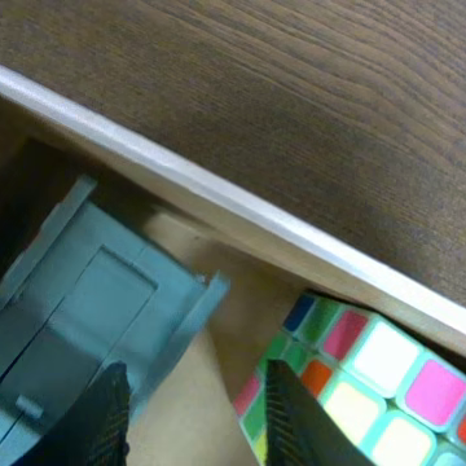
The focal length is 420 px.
I need the width of the cube at (435, 390). I need it in m. Answer: I'd put it at 0.021 m.
